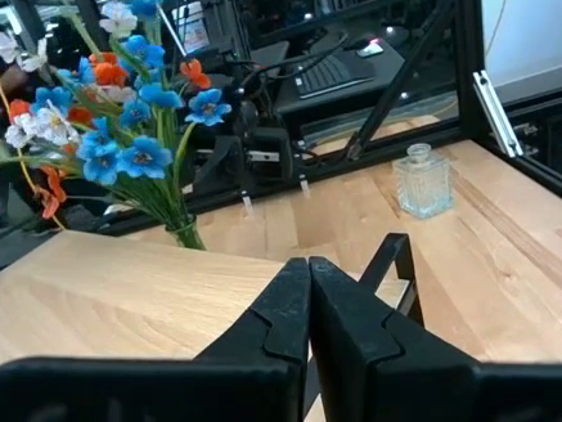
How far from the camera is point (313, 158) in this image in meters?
0.80

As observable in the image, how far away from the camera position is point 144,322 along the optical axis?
0.936 ft

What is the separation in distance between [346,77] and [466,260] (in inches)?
27.57

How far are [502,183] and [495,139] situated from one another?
0.14m

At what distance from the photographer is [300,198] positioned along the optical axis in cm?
72.9

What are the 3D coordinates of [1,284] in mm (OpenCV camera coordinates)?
(-277, 73, 396)

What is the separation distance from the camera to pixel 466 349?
0.38 meters

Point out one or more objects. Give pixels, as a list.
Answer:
- small clear glass bottle (425, 178)

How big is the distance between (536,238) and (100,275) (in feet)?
1.52

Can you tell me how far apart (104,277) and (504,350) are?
351 mm

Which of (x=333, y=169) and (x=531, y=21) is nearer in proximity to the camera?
(x=333, y=169)

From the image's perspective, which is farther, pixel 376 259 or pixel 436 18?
pixel 436 18

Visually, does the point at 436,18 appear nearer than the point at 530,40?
Yes

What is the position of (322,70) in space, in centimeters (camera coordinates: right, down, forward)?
(11.4, -39.8, 118.1)

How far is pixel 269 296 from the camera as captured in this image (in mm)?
82

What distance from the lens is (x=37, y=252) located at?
0.44 meters

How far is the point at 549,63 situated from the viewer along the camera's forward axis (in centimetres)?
292.0

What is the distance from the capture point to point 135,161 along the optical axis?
14.72 inches
